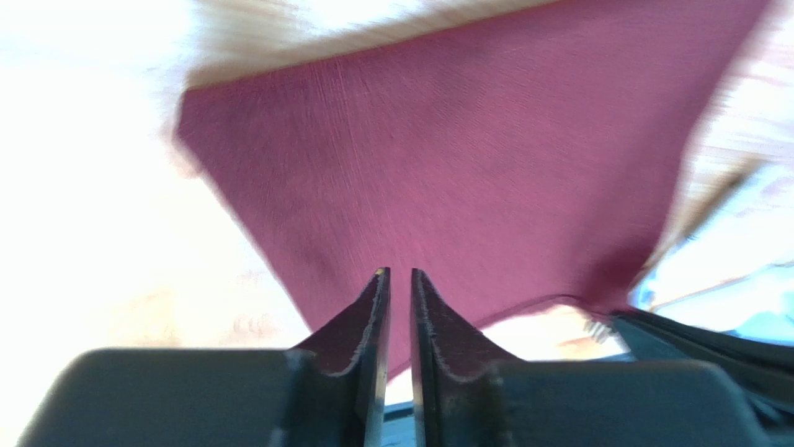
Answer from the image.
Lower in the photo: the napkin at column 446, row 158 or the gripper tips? the gripper tips
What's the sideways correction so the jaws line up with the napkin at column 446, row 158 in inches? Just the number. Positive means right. 0.9
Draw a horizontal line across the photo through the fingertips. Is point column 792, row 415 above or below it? below
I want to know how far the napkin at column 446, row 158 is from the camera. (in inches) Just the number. 8.1
